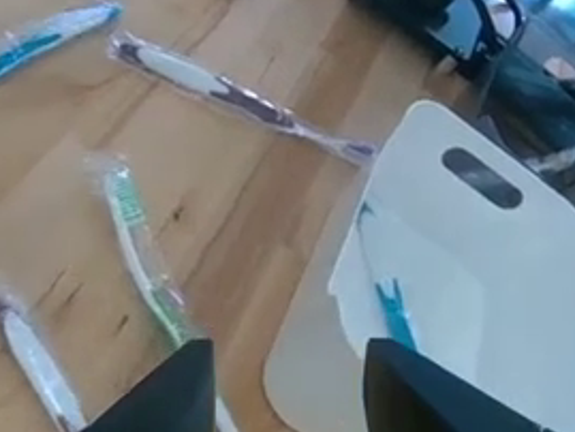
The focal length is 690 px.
the point at x=114, y=283-the point at x=133, y=95 closer to camera ... The point at x=114, y=283.
true distance the point at x=114, y=283 to the point at x=214, y=214 ... 8cm.
depth reading for the point at x=92, y=161 ... 36cm.
the point at x=189, y=208 → the point at x=317, y=347 length ... 12cm.
the point at x=189, y=208 depth from viewpoint ... 38cm.
lens-to-point at x=214, y=214 distance ... 39cm.
Distance (the point at x=133, y=95, the point at x=30, y=379) ... 19cm.
